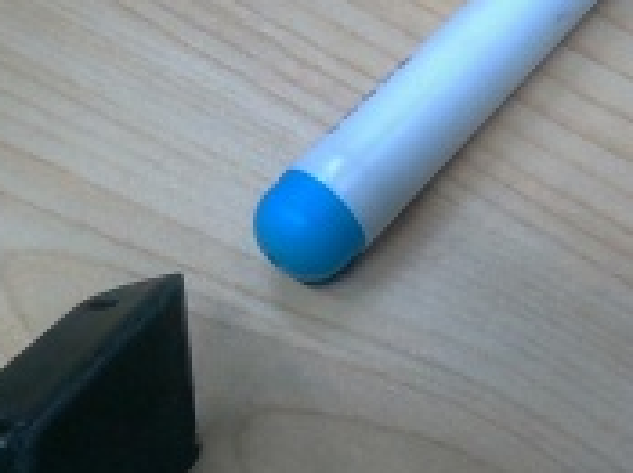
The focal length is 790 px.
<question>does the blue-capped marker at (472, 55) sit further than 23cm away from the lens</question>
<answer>No</answer>
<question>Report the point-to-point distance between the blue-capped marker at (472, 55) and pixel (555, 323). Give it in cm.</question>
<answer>About 4.1cm</answer>
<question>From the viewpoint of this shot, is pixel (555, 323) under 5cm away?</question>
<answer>No</answer>
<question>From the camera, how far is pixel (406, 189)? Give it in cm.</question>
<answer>About 11.0cm</answer>
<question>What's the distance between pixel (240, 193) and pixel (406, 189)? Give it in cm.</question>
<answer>About 2.7cm</answer>
